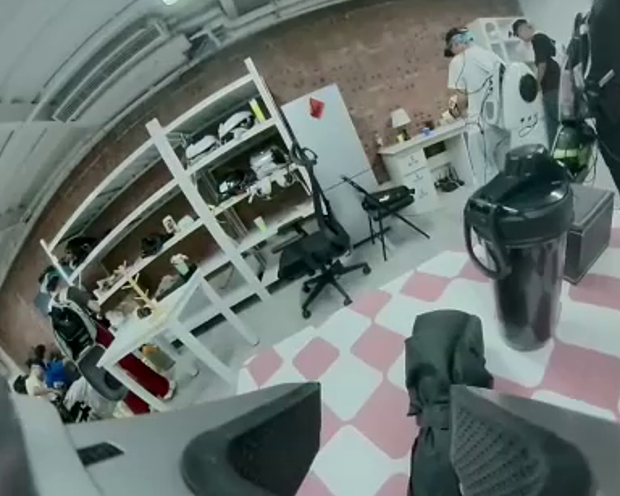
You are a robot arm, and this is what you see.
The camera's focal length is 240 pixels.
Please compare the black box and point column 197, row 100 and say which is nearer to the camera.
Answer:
The black box
